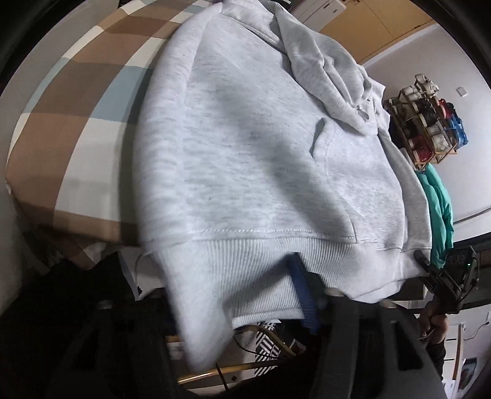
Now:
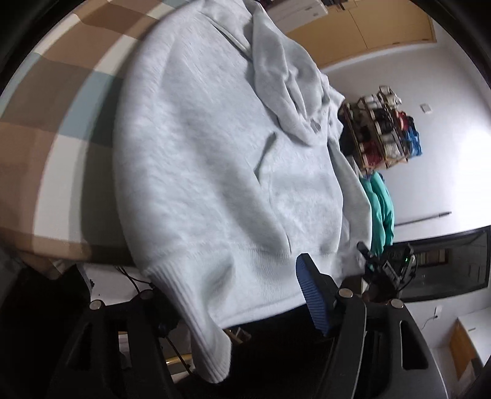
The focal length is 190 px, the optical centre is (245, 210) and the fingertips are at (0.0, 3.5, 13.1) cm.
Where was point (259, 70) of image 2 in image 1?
[294, 59]
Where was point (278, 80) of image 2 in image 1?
[315, 66]
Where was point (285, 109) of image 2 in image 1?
[329, 93]
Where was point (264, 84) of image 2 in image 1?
[303, 71]
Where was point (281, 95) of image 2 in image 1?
[321, 79]
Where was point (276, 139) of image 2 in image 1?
[326, 125]
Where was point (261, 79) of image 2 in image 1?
[298, 67]
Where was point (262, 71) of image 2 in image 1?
[297, 59]
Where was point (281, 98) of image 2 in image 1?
[322, 82]
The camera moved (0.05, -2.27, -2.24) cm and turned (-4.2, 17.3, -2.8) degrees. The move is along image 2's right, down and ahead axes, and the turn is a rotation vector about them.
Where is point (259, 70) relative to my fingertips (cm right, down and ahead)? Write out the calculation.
Match in image 1: (294, 59)
Lens distortion: too large to triangulate
Depth ≈ 20.9 cm
Right of the camera ≈ 1.9 cm
Down from the camera ≈ -19.3 cm
Offset = (right, down, depth) - fingertips = (1.9, -19.3, 20.9) - (0.0, 3.5, 13.1) = (1.9, -22.8, 7.8) cm
Would closing now pinch that exact spot? no
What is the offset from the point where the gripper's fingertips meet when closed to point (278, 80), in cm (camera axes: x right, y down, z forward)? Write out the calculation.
Match in image 1: (315, 66)
Lens distortion: too large to triangulate
Depth ≈ 21.1 cm
Right of the camera ≈ 4.5 cm
Down from the camera ≈ -17.6 cm
Offset = (right, down, depth) - fingertips = (4.5, -17.6, 21.1) - (0.0, 3.5, 13.1) = (4.5, -21.1, 8.0) cm
Would closing now pinch that exact spot? no
